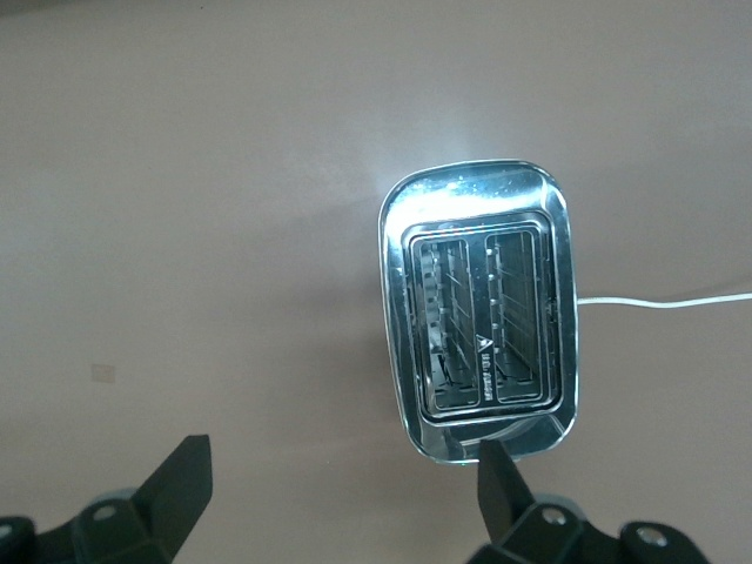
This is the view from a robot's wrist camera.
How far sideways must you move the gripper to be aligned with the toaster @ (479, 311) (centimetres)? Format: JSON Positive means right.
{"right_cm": 9.5}
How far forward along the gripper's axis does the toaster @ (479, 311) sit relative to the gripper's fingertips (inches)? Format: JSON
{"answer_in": 8.1}
